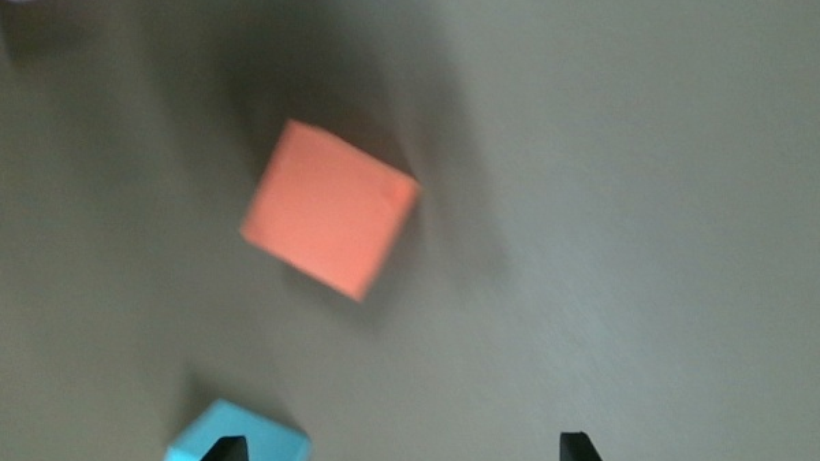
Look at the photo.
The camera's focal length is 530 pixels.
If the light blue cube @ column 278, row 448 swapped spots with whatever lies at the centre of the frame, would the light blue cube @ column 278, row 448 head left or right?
right
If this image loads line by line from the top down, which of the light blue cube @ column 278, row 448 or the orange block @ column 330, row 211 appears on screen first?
the orange block
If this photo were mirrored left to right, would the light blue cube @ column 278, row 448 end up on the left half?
no
